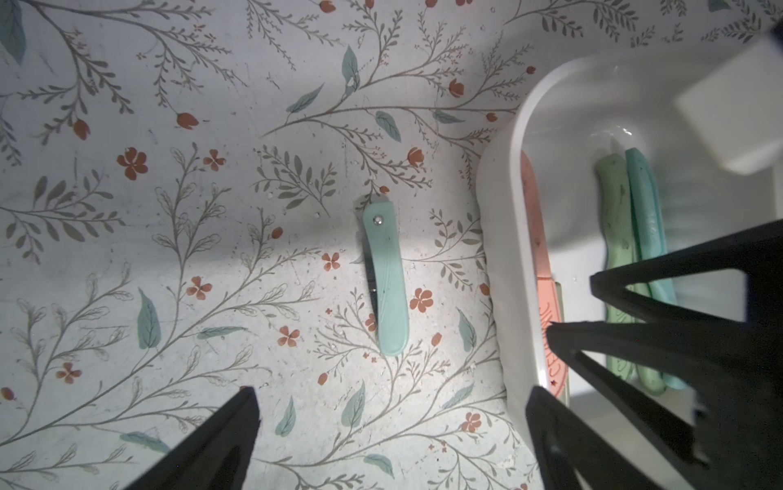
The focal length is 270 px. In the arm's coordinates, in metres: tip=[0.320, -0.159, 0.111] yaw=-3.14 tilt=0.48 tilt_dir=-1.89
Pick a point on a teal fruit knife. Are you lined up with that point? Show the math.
Teal fruit knife: pixel (381, 246)
Going straight down, the gripper lands at: (369, 321)
Gap right in the picture ≈ 0.008 m
Gap up in the picture ≈ 0.049 m
Picture right, in the arm's axes = (cos(yaw), sin(yaw)) = (cos(-3.14), sin(-3.14)) = (-1.000, -0.002)
Picture up, in the arm's axes = (-sin(yaw), cos(yaw)) = (0.002, -1.000)
Move = gap right × picture right + gap up × picture up = 0.008 × (-1.000, -0.002) + 0.049 × (0.002, -1.000) = (-0.008, -0.049) m
New position = tip + move = (0.320, -0.159) + (-0.008, -0.049) = (0.312, -0.208) m
Distance to move = √((-0.008)² + (-0.049)²) = 0.050 m
Lined up (within 0.02 m)? 0.050 ≥ 0.02, so no
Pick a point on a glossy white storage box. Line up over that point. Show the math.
Glossy white storage box: pixel (610, 113)
Going straight down, the gripper lands at: (369, 321)
Gap right in the picture ≈ 0.173 m
Gap up in the picture ≈ 0.138 m
Picture right, in the arm's axes = (cos(yaw), sin(yaw)) = (cos(-3.14), sin(-3.14)) = (-1.000, -0.002)
Picture up, in the arm's axes = (-sin(yaw), cos(yaw)) = (0.002, -1.000)
Move = gap right × picture right + gap up × picture up = 0.173 × (-1.000, -0.002) + 0.138 × (0.002, -1.000) = (-0.173, -0.138) m
New position = tip + move = (0.320, -0.159) + (-0.173, -0.138) = (0.147, -0.297) m
Distance to move = √((-0.173)² + (-0.138)²) = 0.221 m
Lined up before moving (within 0.02 m)? 0.221 ≥ 0.02, so no
